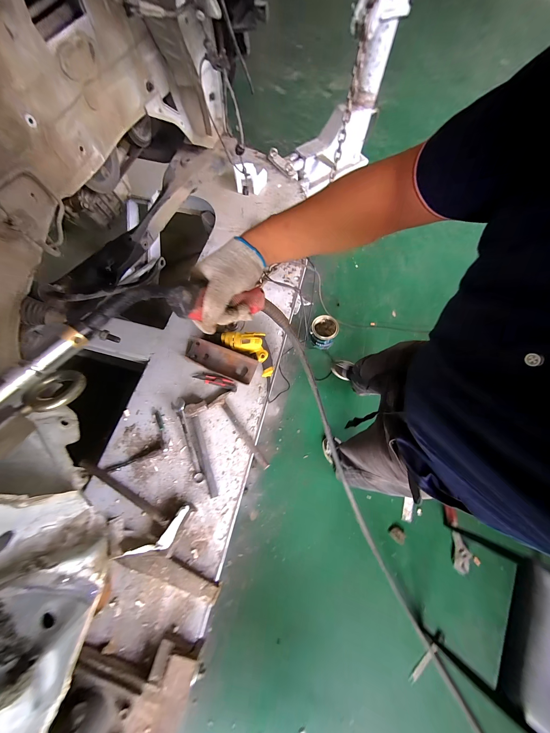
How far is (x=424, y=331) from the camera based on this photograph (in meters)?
1.492

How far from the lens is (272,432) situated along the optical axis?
1.376 m

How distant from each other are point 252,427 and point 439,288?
4.934 ft

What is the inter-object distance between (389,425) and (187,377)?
2.318 feet

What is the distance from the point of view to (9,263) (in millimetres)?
415

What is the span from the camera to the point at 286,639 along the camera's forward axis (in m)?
1.060

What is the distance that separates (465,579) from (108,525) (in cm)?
150.9

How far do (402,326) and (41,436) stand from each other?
5.596ft

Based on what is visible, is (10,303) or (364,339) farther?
(364,339)

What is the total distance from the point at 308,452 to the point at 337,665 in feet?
3.011

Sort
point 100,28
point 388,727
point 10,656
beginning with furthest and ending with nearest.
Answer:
point 388,727 > point 100,28 > point 10,656

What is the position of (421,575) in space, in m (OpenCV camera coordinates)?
(0.680, 0.971, 1.091)

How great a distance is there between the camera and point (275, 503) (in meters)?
1.238

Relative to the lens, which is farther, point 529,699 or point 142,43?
point 529,699

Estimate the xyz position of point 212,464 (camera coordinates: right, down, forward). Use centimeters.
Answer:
(-21.2, 33.4, 80.0)

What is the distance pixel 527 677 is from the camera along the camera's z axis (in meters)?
0.740

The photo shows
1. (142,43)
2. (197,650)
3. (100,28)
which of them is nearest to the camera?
(100,28)

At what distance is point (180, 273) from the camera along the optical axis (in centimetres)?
166.4

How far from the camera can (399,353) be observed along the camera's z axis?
2.162ft

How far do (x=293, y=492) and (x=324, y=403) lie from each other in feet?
1.720

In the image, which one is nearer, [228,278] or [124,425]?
[228,278]

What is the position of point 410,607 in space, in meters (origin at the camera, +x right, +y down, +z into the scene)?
(0.604, 1.072, 1.044)

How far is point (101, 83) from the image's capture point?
1.523 ft
